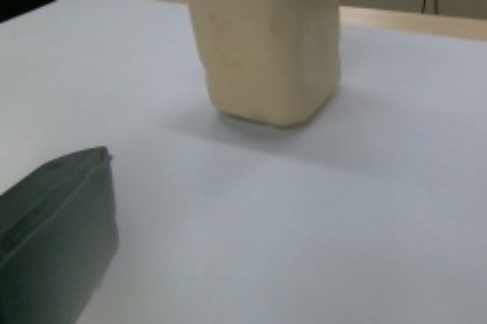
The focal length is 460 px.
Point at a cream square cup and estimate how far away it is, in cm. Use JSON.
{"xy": [263, 11], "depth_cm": 26.2}
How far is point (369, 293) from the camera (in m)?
0.200
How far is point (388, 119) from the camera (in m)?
0.310
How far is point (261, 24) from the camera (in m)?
0.267
